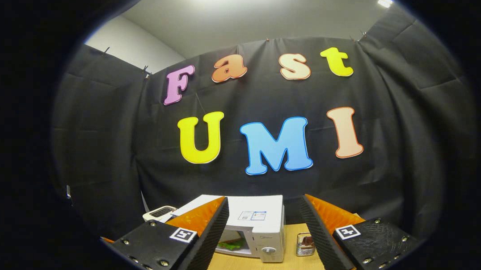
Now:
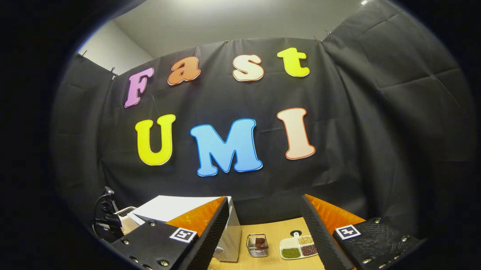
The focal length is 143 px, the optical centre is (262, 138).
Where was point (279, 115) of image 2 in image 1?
[328, 114]
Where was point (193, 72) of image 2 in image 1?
[240, 70]
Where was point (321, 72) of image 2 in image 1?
[363, 71]
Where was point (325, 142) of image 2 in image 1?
[372, 141]
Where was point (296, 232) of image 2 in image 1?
hidden
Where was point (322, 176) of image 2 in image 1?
[367, 176]
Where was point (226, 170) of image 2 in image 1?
[276, 168]
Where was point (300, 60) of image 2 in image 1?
[343, 60]
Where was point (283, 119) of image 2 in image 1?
[332, 118]
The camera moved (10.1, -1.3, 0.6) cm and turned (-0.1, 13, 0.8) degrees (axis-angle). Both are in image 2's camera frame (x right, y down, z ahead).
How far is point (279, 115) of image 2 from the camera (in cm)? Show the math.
In image 1: (328, 114)
Lens distortion: too large to triangulate
Depth by eye ≈ 74.2 cm
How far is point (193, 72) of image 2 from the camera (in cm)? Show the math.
In image 1: (240, 70)
Lens distortion: too large to triangulate
Depth by eye ≈ 71.4 cm
